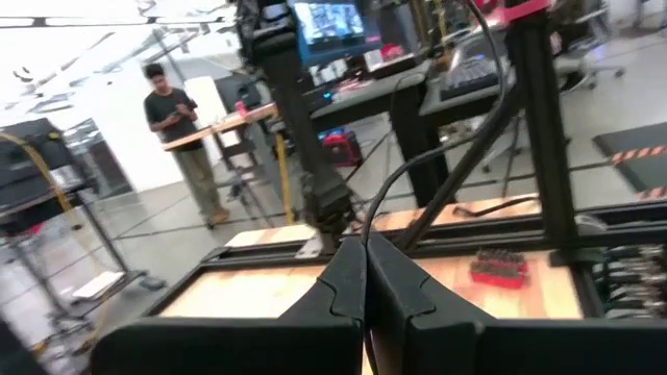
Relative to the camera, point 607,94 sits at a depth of 120.1 inches.
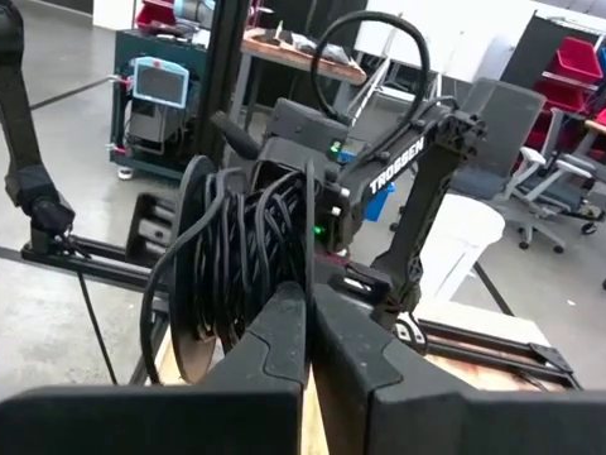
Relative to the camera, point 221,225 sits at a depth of 4.8 inches.
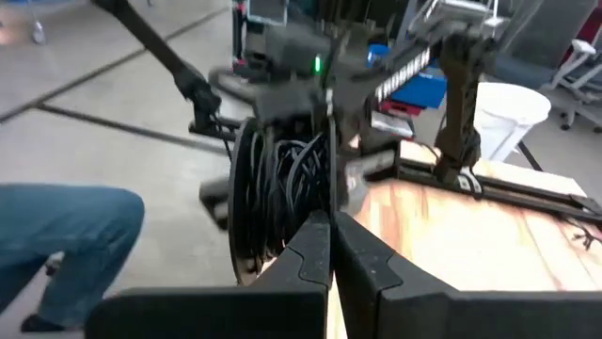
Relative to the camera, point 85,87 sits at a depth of 92.1 inches.
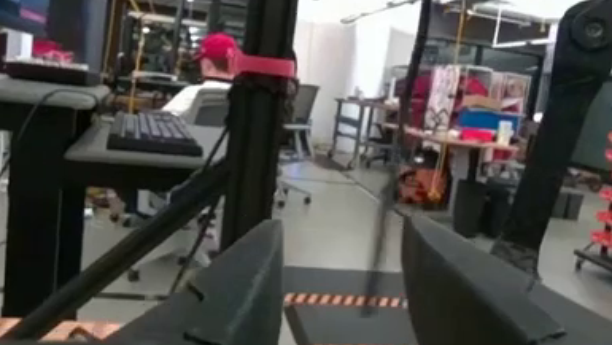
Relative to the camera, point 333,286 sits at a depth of 108.1 inches.
